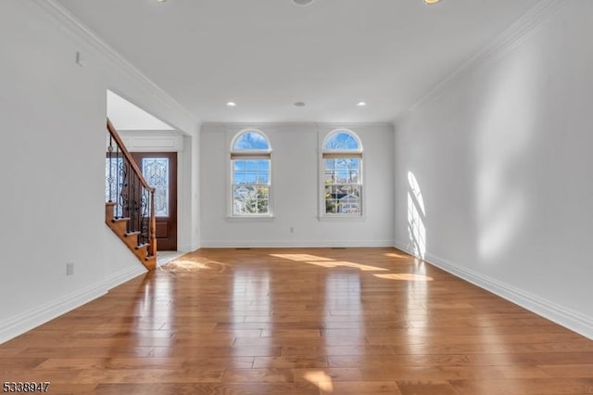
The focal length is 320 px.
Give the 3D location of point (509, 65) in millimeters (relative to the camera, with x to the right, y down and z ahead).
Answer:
(2124, -1319, 3209)

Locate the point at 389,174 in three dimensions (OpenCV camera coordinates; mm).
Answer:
(2041, -498, 7043)

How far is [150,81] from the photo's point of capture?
4406 millimetres

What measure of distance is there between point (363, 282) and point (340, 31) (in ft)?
9.13

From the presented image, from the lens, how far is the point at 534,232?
9.35ft

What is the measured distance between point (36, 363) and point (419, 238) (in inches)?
206

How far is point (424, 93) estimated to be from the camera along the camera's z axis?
5016mm

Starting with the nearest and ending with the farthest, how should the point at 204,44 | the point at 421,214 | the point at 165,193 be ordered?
the point at 204,44 < the point at 421,214 < the point at 165,193

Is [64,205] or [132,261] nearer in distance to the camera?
[64,205]

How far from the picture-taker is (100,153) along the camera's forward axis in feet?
11.3

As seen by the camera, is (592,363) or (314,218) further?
(314,218)

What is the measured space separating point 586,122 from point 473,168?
5.03 ft

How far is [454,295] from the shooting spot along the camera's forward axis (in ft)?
10.9

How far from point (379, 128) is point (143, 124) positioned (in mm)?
4900

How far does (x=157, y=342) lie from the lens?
2229 millimetres

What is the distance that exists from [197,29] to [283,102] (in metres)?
2.48

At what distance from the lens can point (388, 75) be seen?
4.32 metres

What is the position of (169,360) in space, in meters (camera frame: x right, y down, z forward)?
(-0.78, 1.00, 1.98)

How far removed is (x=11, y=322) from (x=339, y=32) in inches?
143

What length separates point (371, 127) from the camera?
23.1 feet

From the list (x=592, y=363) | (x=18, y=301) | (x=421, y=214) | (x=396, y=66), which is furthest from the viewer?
(x=421, y=214)

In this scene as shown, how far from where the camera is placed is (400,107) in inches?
229

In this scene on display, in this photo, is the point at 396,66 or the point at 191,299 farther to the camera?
the point at 396,66
